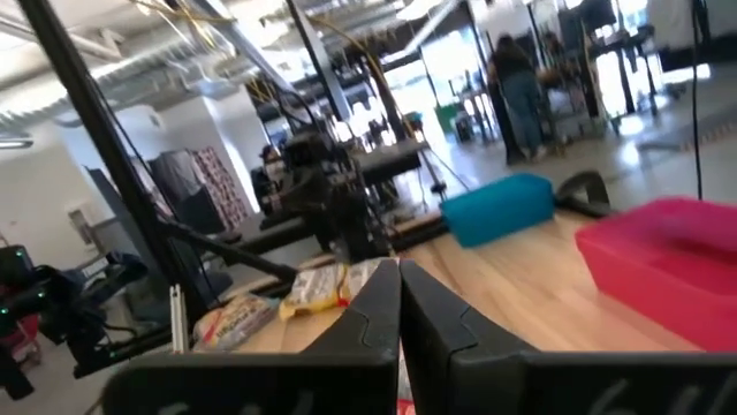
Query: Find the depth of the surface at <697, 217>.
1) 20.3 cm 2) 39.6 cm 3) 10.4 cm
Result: 2
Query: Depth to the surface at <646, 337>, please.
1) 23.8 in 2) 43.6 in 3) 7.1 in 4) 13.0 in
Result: 4
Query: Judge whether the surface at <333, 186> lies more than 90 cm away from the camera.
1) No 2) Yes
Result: 1
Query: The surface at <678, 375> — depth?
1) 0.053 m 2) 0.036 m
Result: 2
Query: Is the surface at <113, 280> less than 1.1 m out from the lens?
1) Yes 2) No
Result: 1
